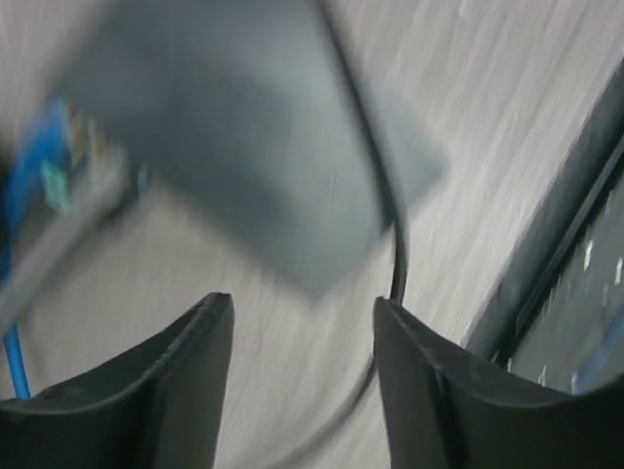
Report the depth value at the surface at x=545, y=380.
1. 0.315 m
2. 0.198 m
1

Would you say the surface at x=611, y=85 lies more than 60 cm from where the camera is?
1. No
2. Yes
1

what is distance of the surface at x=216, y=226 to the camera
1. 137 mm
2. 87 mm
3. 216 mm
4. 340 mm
3

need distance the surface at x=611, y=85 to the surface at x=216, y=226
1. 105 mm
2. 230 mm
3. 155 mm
2

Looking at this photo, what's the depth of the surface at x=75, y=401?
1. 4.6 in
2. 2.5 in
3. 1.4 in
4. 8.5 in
2

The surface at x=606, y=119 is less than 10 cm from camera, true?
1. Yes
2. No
2

